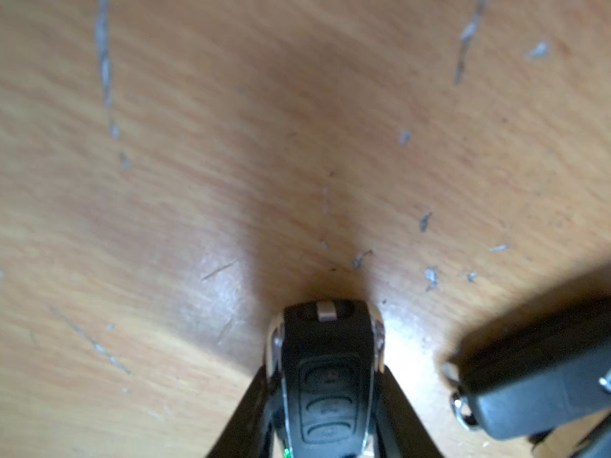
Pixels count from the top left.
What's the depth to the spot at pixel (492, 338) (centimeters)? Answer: It's roughly 9.2 cm from the lens.
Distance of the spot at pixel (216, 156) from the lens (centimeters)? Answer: 7.0 cm or so.
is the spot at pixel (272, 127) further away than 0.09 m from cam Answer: no
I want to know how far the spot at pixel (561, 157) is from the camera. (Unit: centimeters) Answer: I'd say 6.9 cm.
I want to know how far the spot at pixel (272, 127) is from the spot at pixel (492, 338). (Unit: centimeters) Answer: It's about 10.3 cm.
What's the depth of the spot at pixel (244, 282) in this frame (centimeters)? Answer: That's 8.3 cm.
